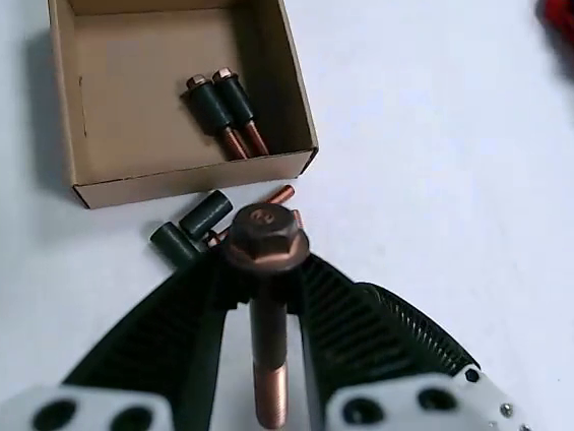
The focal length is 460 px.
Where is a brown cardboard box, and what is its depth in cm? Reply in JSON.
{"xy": [137, 26], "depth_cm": 37.8}
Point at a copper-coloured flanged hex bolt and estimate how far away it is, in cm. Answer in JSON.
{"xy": [266, 243], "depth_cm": 11.7}
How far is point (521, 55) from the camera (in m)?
0.44
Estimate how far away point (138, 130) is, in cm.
34.9
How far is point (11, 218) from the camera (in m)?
0.31
